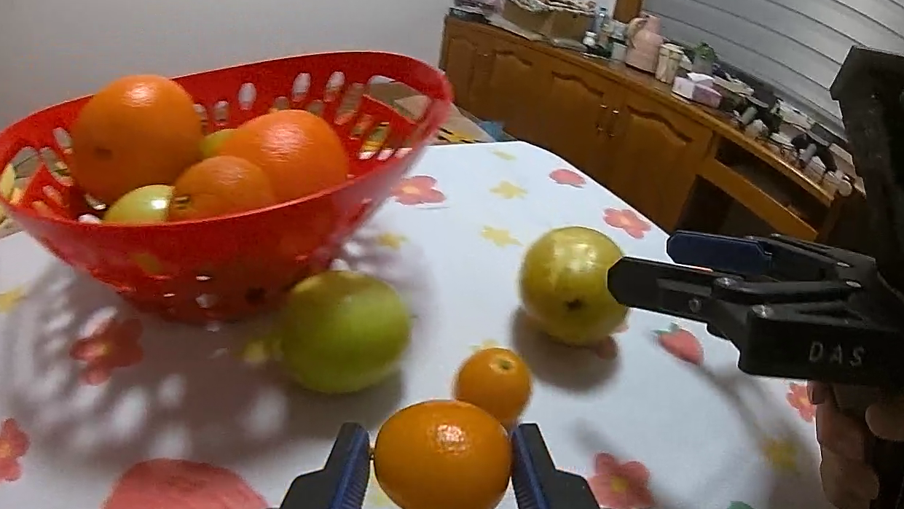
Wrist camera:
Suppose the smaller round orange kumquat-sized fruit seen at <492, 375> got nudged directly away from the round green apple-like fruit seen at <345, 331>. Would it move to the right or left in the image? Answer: right
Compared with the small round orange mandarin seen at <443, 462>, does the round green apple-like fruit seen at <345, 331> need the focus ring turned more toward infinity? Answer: yes
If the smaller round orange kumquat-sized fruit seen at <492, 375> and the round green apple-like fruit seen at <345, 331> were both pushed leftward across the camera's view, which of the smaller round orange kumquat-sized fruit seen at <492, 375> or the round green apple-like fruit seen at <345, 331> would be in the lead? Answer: the round green apple-like fruit
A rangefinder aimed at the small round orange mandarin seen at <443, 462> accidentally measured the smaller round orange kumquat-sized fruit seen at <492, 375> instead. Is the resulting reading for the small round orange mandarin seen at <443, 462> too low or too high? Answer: too high
